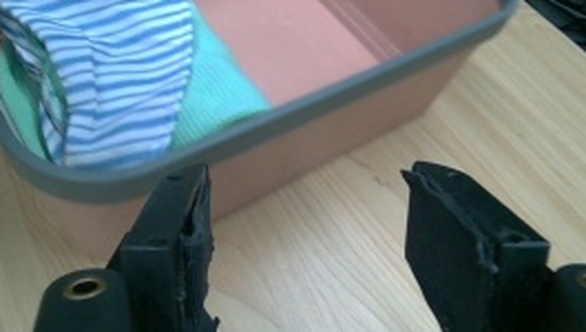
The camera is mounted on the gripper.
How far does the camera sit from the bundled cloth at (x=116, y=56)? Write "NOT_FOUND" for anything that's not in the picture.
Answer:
0.257 metres from the camera.
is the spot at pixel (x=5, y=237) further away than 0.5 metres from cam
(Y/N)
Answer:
N
